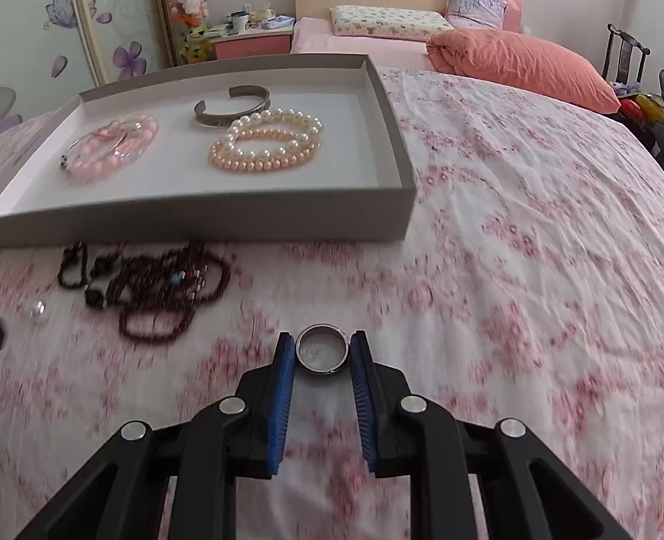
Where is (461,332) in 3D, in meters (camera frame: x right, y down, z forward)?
(0.056, 0.027, 0.134)

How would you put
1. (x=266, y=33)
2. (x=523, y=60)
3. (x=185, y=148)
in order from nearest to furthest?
(x=185, y=148), (x=523, y=60), (x=266, y=33)

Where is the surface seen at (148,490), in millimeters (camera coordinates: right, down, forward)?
(-41, 50, 53)

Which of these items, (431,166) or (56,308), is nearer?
(56,308)

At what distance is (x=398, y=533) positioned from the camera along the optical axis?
8.6 cm

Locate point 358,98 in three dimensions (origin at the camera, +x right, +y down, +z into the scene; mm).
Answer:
(24, -147, 256)

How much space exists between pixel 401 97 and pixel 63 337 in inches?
12.51

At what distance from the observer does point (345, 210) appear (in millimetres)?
142

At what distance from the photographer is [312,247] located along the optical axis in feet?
0.525

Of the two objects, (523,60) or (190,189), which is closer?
(190,189)

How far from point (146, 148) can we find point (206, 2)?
6.884 ft

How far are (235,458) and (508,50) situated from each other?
121.8cm

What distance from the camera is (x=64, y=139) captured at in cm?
24.1

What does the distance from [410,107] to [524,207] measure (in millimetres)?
138

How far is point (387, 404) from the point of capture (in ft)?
0.266

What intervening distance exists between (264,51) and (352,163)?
1.793 meters

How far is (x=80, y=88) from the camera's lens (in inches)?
37.64

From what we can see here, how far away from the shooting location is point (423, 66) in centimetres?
111.2

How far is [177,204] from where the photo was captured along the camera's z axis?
13.4cm

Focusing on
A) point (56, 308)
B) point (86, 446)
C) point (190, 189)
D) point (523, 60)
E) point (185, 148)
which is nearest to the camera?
point (86, 446)

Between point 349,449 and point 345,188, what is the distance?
10.2 centimetres

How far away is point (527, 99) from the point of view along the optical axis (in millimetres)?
304

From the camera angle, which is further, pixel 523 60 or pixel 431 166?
pixel 523 60
